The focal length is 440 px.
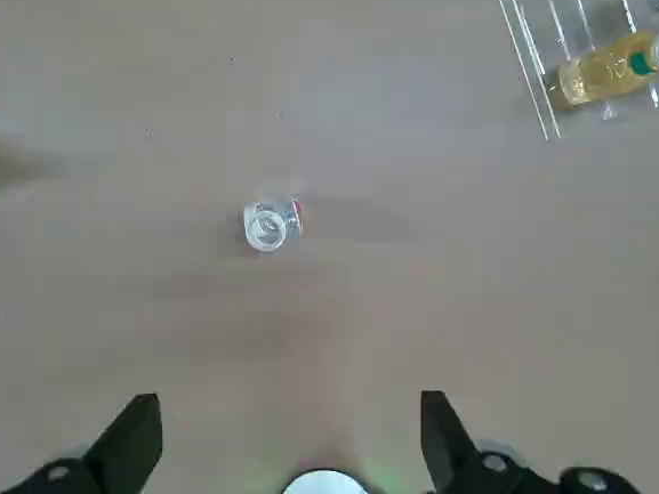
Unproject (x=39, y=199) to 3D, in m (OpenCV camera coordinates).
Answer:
(-0.423, -0.070, 0.630)

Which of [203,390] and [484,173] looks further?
[203,390]

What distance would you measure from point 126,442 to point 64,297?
0.642 metres

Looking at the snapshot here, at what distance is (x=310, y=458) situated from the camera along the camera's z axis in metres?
0.708

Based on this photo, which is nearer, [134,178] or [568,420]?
[134,178]

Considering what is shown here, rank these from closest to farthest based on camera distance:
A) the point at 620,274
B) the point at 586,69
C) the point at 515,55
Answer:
the point at 586,69, the point at 515,55, the point at 620,274

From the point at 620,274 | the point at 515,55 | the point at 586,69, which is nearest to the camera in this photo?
the point at 586,69

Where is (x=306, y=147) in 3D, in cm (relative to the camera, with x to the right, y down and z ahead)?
(-3.3, -14.1, 62.6)

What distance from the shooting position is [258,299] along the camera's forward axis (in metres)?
0.662

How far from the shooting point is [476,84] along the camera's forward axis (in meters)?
0.616

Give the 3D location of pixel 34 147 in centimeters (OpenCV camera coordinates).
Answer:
(-42.3, -14.3, 61.8)

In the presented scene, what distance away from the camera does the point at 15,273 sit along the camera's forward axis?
647mm

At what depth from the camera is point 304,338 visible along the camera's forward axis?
67.4 centimetres

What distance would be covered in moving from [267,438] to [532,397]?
1.380 feet

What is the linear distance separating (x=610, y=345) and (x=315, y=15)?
0.654 metres

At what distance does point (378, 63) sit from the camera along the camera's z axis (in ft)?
1.998

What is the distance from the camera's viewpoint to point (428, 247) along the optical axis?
0.654 m

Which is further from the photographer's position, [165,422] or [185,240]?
[165,422]

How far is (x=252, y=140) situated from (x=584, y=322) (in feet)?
1.849

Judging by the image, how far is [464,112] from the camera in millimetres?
622

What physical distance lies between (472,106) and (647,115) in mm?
247

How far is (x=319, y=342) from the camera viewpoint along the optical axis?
0.675 m

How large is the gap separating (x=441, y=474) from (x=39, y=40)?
28.72 inches
